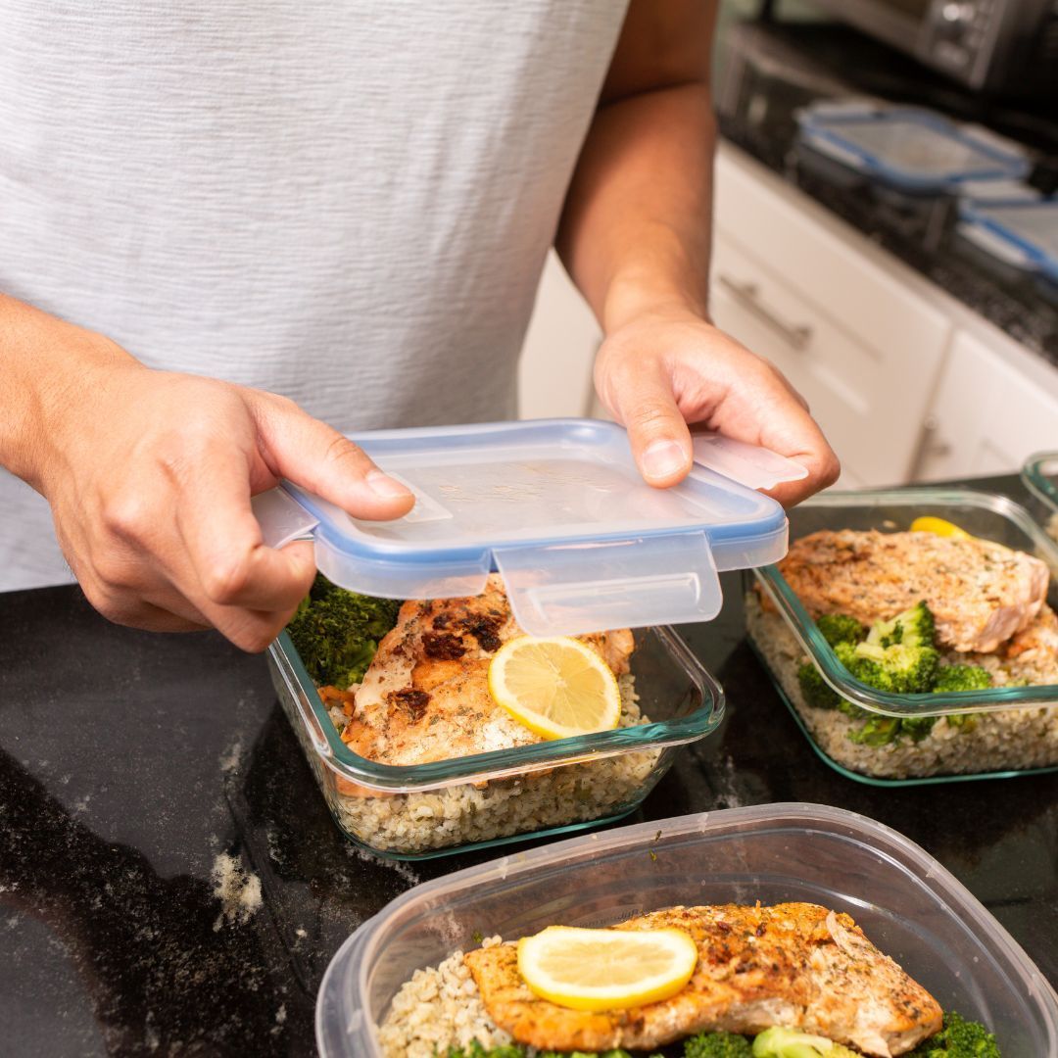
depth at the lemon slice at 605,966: 586 mm
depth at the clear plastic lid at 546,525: 609 mm
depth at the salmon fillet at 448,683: 655 mm
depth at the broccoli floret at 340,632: 673 mm
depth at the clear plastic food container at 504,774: 615 mm
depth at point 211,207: 763 mm
